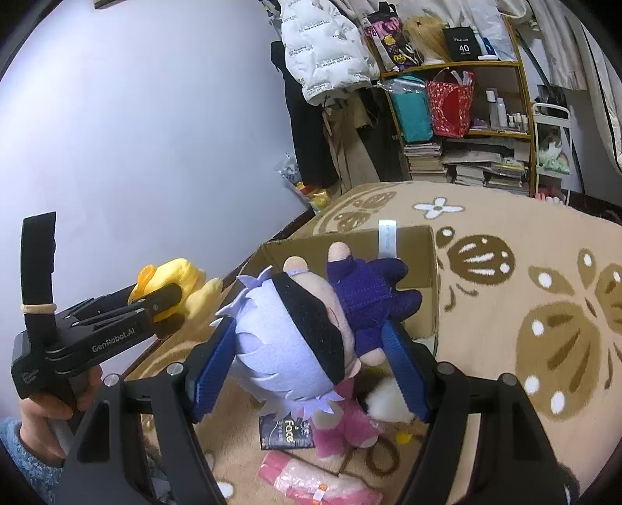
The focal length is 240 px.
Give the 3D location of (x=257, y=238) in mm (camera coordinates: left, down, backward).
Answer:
(302, -111, -1345)

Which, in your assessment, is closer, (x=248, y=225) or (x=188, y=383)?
(x=188, y=383)

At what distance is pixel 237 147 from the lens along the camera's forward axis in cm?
111.7

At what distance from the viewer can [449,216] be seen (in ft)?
1.342

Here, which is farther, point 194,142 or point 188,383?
point 194,142

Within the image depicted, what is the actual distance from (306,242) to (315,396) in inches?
9.46

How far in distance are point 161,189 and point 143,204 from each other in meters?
0.113

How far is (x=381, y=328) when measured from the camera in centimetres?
11.1

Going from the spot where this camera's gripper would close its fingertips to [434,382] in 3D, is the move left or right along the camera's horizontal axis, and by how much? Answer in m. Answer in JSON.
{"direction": "right", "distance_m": 0.041}

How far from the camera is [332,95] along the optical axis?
2.915 feet

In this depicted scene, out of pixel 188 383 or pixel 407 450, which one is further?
pixel 407 450

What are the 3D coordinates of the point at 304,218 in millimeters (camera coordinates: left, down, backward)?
(40, -248, -1498)

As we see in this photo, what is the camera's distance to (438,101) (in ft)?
2.403

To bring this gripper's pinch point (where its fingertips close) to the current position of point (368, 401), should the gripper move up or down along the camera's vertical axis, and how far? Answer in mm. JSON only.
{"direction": "down", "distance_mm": 105}

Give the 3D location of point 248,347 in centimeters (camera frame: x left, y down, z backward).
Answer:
(2.8, 4.1, -10.1)

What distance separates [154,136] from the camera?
837mm

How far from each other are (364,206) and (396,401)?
1.579 feet

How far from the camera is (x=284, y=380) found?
0.098 metres

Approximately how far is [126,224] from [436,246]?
3.888 ft

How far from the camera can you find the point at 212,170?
107.5 cm

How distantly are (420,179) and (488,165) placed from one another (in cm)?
38.0

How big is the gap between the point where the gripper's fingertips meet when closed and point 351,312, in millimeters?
27

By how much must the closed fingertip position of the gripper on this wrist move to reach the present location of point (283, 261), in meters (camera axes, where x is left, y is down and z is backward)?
(0.043, -0.031, -0.239)

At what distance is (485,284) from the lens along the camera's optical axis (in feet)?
0.893

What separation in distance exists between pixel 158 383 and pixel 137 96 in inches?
50.30

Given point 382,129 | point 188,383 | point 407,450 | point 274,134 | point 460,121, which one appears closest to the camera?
point 188,383

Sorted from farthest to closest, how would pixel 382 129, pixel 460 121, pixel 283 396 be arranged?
pixel 382 129
pixel 460 121
pixel 283 396
